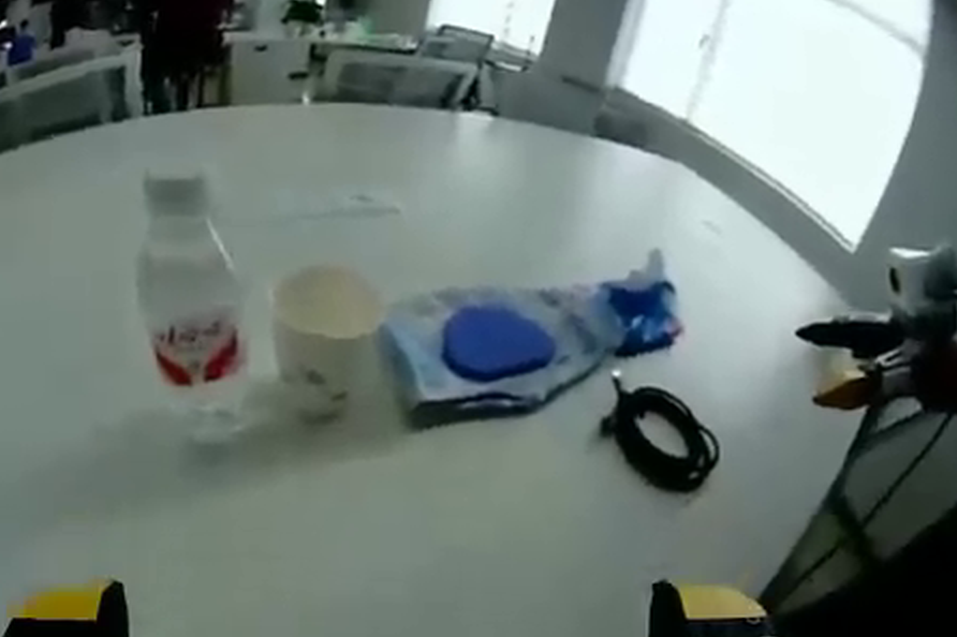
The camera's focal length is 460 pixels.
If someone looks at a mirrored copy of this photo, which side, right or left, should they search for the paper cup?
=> right
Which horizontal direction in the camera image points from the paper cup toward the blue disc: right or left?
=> right
